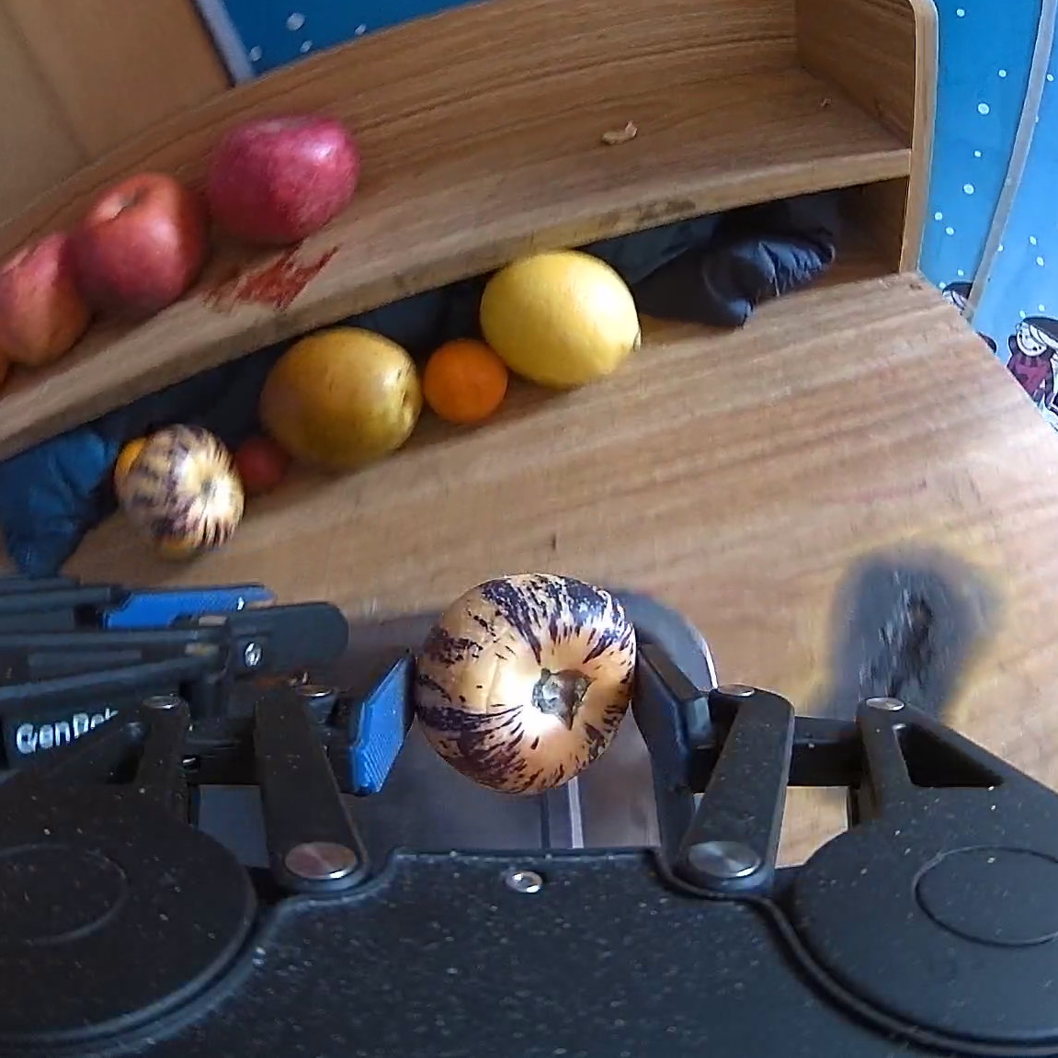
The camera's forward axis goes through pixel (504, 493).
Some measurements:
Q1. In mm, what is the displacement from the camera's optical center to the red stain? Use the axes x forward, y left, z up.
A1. (272, 107, 91)

